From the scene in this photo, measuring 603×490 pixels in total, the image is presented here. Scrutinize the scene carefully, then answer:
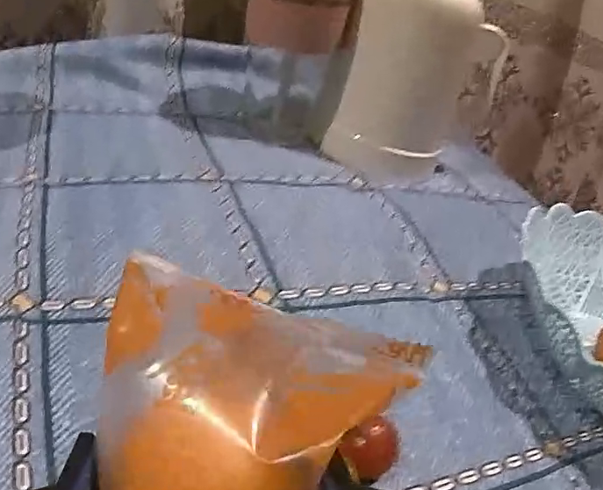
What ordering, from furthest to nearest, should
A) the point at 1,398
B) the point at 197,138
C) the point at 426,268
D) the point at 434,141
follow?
1. the point at 434,141
2. the point at 197,138
3. the point at 426,268
4. the point at 1,398

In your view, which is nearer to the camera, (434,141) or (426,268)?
(426,268)

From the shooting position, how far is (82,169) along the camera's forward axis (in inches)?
14.11

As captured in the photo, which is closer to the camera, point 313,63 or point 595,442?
point 595,442

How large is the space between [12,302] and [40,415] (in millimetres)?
71

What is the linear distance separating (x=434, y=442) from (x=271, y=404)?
0.174 meters

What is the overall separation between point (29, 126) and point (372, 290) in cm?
30.1

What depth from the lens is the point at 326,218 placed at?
37.8 centimetres

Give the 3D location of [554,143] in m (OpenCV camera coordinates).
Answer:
(0.428, -0.176, 0.830)

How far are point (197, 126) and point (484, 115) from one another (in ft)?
1.440

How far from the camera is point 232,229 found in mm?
336

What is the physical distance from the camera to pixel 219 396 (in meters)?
0.094

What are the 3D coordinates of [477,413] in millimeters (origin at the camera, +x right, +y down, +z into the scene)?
(94, 84, 263)

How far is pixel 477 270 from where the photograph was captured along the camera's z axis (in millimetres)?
380

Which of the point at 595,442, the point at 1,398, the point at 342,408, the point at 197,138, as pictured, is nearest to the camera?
the point at 342,408

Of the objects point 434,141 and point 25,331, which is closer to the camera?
point 25,331

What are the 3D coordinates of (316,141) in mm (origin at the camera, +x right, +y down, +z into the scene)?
(15, -96, 500)

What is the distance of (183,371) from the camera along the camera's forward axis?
9.6cm

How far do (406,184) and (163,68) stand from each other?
257 millimetres

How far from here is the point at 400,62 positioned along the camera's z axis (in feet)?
1.411

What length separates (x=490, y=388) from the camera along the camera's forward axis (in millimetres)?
280

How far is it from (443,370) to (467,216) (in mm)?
197

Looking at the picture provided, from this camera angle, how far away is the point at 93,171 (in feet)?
1.179
